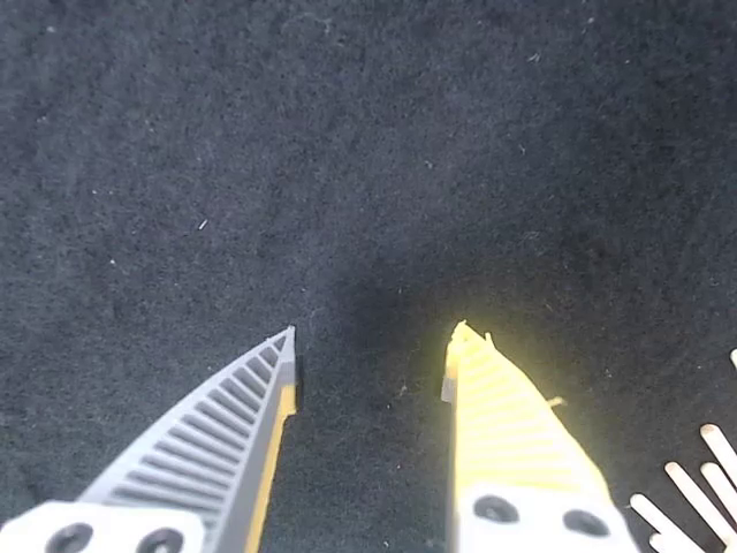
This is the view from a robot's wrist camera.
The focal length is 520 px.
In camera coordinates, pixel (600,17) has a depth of 4.8 in.
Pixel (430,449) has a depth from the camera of 6.5 in.
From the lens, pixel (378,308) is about 5.7 in away.
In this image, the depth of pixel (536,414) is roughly 3.8 in.
